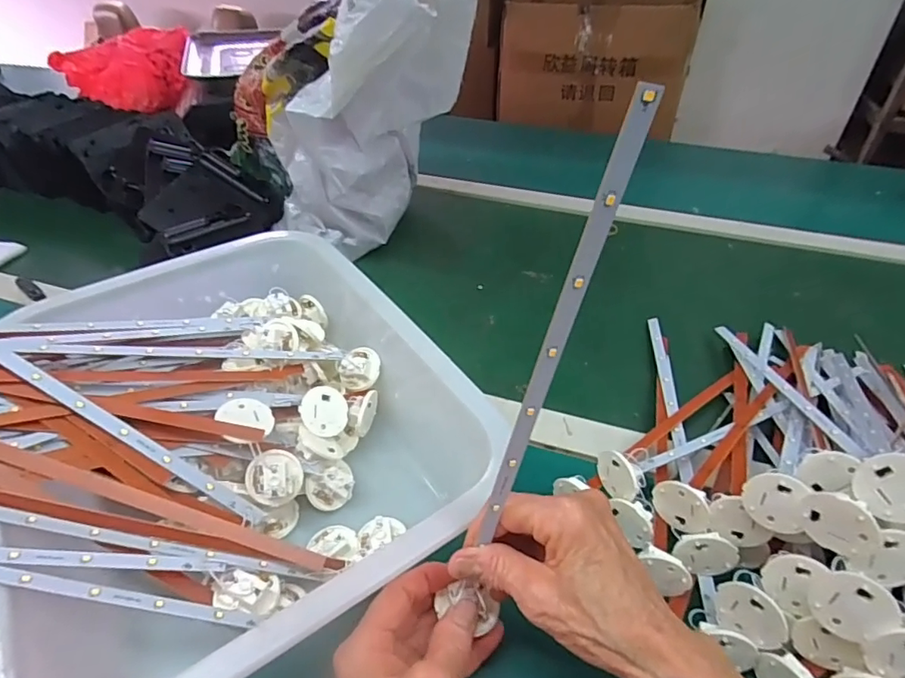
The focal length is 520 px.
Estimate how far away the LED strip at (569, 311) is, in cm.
21.1
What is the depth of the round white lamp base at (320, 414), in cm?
40.2
